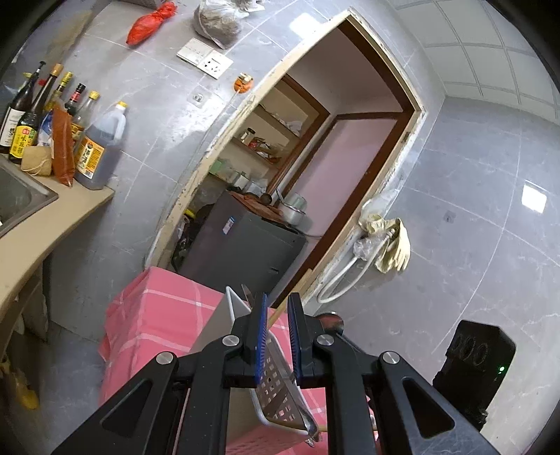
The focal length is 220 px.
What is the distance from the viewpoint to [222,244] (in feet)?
3.896

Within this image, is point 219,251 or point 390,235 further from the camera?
point 219,251

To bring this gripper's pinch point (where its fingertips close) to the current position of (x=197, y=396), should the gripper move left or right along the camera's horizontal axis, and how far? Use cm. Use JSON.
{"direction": "left", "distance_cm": 2.4}

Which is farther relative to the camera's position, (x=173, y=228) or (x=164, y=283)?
(x=173, y=228)

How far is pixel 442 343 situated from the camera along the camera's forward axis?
1.833 feet

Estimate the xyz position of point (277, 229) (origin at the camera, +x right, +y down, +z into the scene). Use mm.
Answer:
(3, -83, 1273)

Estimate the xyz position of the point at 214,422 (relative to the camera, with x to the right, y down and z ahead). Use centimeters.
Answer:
(-1.7, 4.9, 4.2)

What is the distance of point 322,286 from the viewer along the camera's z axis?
1.026 metres

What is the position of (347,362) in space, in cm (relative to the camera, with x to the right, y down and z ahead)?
(2.5, 4.3, 6.7)

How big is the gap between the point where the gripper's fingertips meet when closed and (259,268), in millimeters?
1226

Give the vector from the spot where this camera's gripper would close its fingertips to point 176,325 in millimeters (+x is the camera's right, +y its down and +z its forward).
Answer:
(-157, 93, 165)

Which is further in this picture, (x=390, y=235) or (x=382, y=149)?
(x=382, y=149)

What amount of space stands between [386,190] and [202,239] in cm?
120.7

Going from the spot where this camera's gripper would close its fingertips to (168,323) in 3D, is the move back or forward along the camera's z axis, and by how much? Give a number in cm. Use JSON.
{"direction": "forward", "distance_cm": 15.7}

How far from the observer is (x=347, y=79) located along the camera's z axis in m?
1.488

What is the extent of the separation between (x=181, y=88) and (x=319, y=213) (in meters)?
1.192

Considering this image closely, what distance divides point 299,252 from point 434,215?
0.882 m

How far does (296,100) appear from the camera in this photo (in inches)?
71.93

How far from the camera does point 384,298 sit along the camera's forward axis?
84.6 centimetres

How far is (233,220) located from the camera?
3.942 ft

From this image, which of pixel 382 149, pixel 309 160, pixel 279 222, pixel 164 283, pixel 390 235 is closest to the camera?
pixel 164 283

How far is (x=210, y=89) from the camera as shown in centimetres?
51.4

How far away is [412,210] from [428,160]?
1.087 feet

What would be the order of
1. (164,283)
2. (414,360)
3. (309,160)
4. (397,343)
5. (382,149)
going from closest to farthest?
(164,283)
(414,360)
(397,343)
(382,149)
(309,160)

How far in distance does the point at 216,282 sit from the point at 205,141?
0.897 meters

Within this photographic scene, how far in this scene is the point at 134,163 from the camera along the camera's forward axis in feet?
1.706

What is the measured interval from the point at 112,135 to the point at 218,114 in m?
0.330
